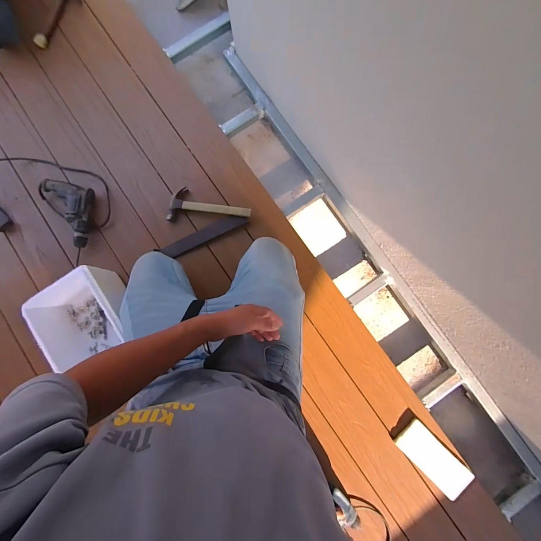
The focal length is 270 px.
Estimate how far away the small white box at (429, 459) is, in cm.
83.4
